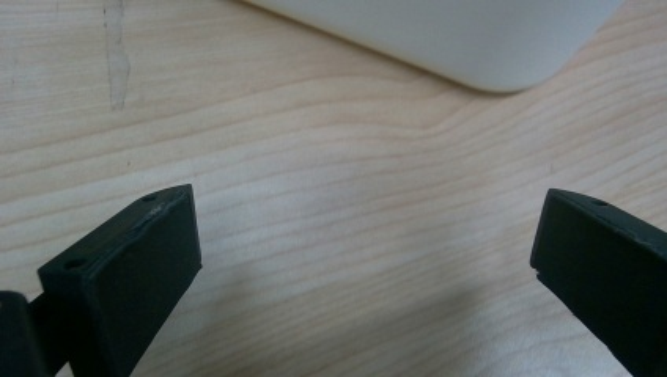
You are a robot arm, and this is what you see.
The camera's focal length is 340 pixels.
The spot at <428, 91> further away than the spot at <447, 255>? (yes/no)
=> Yes
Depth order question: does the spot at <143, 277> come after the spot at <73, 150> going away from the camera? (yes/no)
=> No
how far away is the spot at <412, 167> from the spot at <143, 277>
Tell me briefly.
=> About 9.6 cm.
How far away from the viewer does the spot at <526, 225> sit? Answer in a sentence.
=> It's about 12.2 cm away.
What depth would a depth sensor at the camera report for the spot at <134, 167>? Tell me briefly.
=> Somewhere near 12.5 cm.
